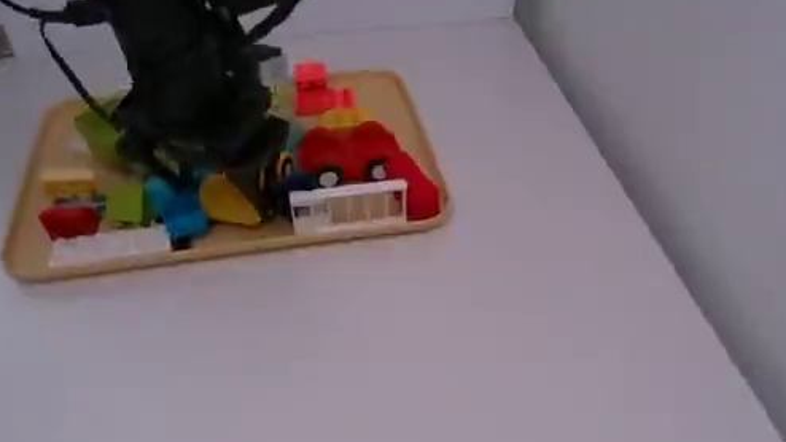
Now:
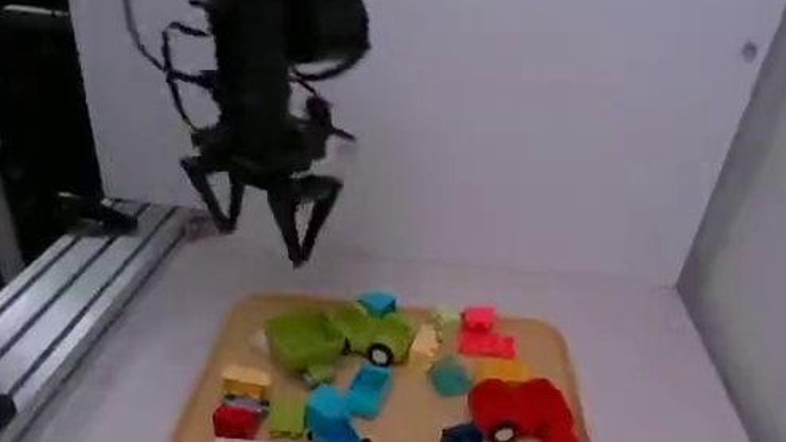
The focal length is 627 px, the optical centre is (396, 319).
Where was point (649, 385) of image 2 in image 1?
[491, 107]
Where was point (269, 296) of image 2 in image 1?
[83, 101]
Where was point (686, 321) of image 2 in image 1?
[524, 44]
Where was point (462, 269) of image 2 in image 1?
[290, 37]
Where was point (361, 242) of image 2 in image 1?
hidden
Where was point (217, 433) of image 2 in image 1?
[53, 237]
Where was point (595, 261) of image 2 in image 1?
[426, 0]
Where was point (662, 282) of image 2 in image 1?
[496, 14]
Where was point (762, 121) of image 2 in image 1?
out of view
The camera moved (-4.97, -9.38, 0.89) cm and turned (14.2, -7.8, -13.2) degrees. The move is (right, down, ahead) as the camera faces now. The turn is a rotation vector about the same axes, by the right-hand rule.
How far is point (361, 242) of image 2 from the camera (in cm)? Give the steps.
In image 1: hidden, so can't triangulate
Depth by eye: about 84.8 cm
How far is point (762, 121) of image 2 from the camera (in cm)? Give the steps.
In image 1: out of view, so can't triangulate
Depth by eye: about 70.5 cm
